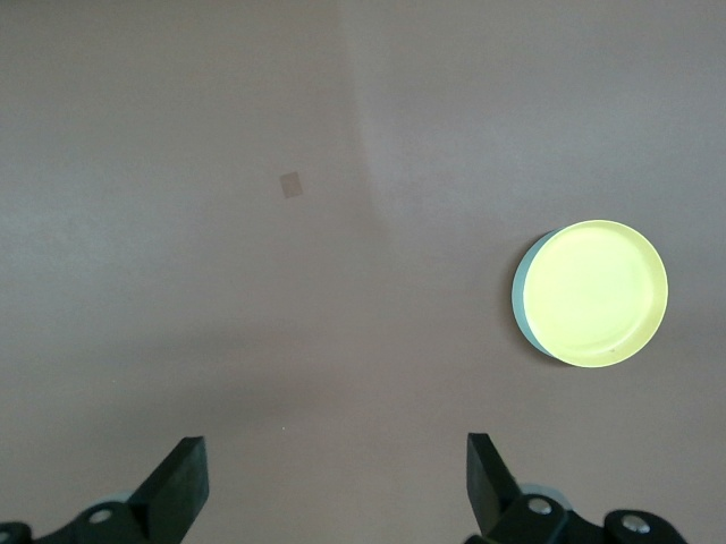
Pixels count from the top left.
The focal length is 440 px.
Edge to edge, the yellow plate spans 19.6 cm.
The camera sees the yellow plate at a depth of 56.9 cm.
